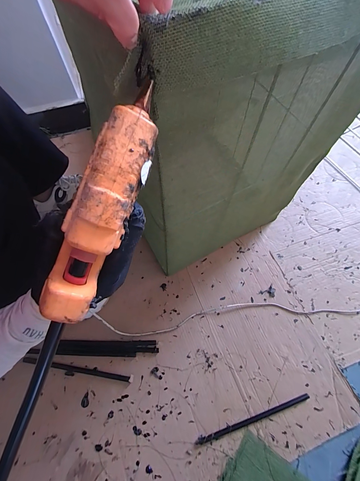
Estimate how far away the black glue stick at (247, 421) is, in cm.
51.6
